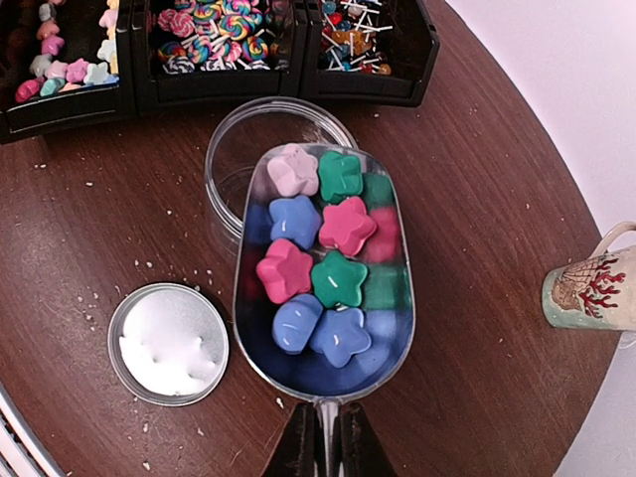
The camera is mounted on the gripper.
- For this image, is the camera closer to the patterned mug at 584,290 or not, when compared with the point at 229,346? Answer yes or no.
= No
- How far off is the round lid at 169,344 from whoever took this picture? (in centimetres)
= 21.3
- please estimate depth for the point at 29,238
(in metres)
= 0.192
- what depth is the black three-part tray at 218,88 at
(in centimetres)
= 21.8
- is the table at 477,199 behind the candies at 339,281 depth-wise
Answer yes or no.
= Yes
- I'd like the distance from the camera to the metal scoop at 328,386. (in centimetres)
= 9.2
